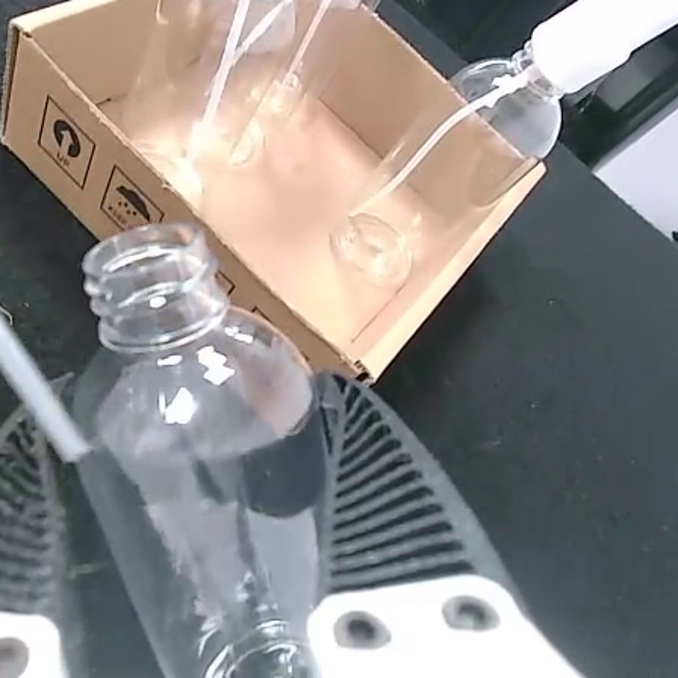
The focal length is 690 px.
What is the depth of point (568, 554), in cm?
25.4
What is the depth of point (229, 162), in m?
0.28
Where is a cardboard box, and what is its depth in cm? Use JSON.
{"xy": [73, 50], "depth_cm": 23.5}
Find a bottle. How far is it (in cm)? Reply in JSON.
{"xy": [595, 35], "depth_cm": 19.4}
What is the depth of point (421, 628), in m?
0.09
